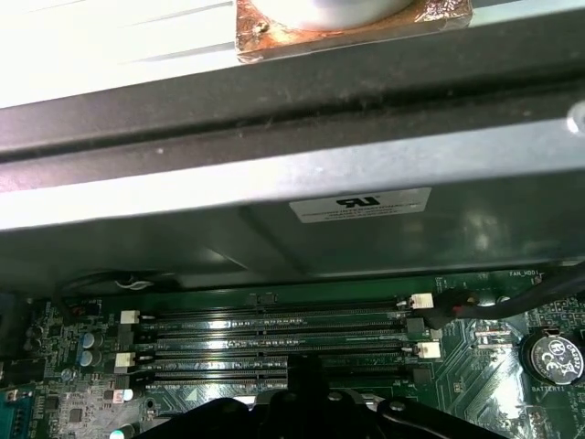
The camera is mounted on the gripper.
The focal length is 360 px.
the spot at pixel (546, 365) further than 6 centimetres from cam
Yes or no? Yes
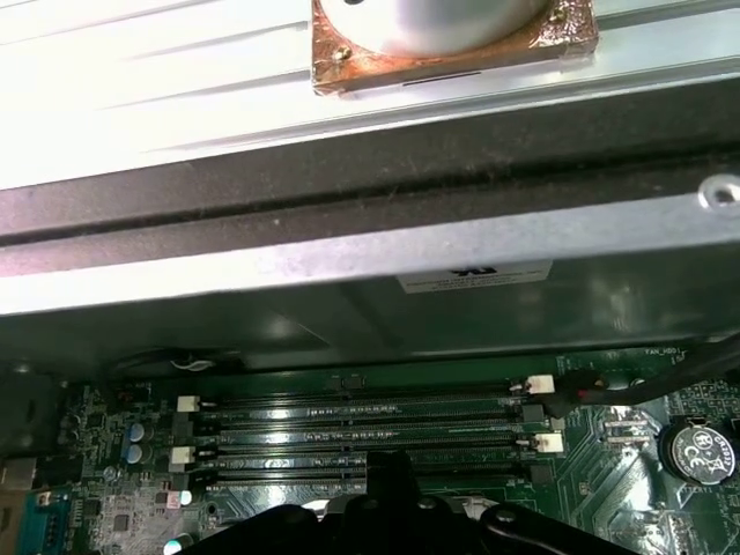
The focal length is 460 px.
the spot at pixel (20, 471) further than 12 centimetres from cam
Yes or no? Yes
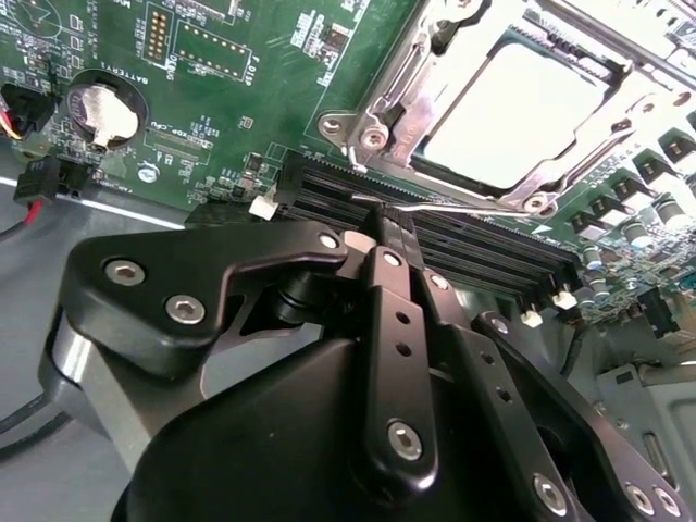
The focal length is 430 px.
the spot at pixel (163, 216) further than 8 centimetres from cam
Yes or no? Yes
